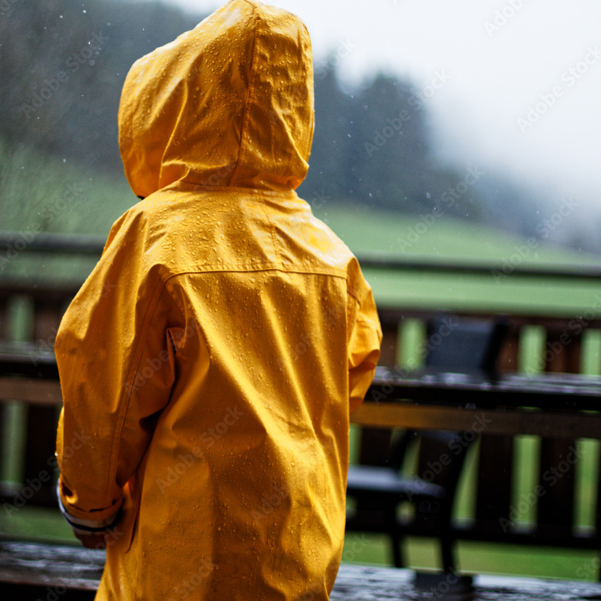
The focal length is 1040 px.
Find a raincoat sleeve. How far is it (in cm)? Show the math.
Pixel: (111, 379)
Endpoints: (91, 531), (131, 220)
Apparent span = √((131 − 91)² + (531 − 220)²) = 314 px
Actual span ≈ 39.5 cm
Distance = focal length × actual span ÷ apparent span = 1040 × 39.5 ÷ 314 = 130.8 cm
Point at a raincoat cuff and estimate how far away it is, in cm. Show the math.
Pixel: (83, 521)
Endpoints: (57, 504), (108, 527)
Apparent span = √((108 − 57)² + (527 − 504)²) = 56 px
Actual span ≈ 7.3 cm
Distance = focal length × actual span ÷ apparent span = 1040 × 7.3 ÷ 56 = 135.6 cm
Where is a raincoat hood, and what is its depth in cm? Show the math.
Pixel: (221, 104)
Endpoints: (124, 170), (309, 45)
Apparent span = √((309 − 124)² + (170 − 45)²) = 223 px
Actual span ≈ 29.0 cm
Distance = focal length × actual span ÷ apparent span = 1040 × 29.0 ÷ 223 = 135.2 cm
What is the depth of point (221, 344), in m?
1.272
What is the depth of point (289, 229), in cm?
135.8
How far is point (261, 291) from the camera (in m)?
1.308
